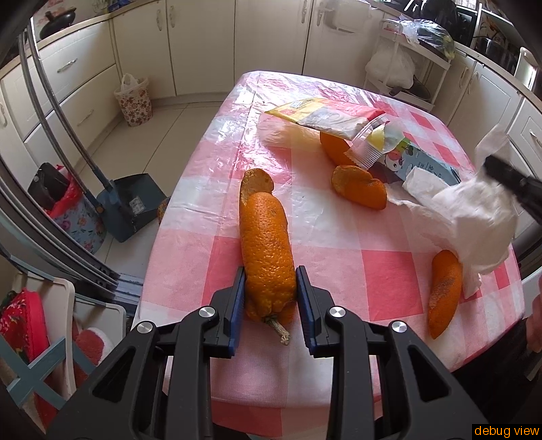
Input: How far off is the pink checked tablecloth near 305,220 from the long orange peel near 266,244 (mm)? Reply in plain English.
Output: Straight line: 57 mm.
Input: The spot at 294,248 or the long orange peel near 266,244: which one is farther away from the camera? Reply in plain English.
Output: The spot at 294,248 is the more distant one.
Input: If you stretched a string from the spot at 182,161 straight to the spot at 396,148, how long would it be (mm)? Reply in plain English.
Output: Somewhere around 817 mm.
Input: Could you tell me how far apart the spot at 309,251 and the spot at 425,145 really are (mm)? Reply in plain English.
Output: Roughly 303 mm in a straight line.
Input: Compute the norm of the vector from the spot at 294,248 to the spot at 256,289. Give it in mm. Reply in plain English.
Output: Around 52 mm, point to point.
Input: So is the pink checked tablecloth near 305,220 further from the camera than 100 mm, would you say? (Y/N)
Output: Y.
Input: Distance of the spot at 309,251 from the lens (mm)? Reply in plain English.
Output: Somewhere near 144 mm.
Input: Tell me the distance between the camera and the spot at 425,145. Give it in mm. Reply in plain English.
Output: Approximately 263 mm.
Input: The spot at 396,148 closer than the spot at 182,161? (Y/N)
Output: Y.
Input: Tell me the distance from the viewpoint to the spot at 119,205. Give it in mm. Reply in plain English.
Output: I'd estimate 497 mm.
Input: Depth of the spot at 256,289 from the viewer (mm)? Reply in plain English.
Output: Its depth is about 101 mm.
